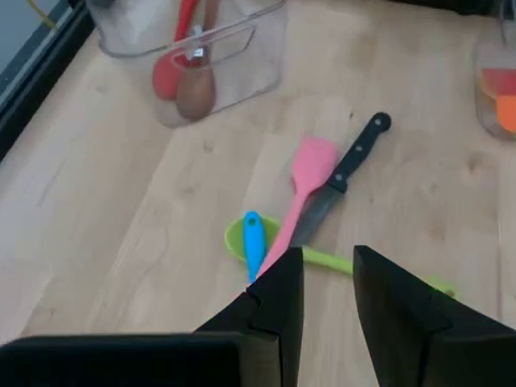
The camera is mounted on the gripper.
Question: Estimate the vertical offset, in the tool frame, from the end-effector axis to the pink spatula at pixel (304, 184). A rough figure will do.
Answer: The TCP, moving up or down in the tool frame to center on the pink spatula at pixel (304, 184), needs to go 4 cm down.

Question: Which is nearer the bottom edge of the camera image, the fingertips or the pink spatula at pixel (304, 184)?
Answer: The fingertips are closer to the bottom edge than the pink spatula at pixel (304, 184).

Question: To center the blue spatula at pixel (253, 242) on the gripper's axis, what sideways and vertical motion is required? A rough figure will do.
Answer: The in-plane displacement from the gripper axis to the blue spatula at pixel (253, 242) amounts to 4 cm to the left and 8 cm down.

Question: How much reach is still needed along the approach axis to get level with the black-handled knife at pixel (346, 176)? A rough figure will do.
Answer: Around 21 cm to go.

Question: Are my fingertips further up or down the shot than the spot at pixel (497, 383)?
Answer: The fingertips are further up in the shot.

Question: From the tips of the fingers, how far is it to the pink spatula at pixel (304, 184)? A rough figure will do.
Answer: Something like 22 cm.

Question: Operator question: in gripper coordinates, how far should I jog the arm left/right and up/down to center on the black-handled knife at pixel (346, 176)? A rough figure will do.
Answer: It's 4 cm to the right and 4 cm down.

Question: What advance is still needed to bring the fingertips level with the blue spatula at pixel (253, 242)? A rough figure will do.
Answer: 16 cm along the approach axis.

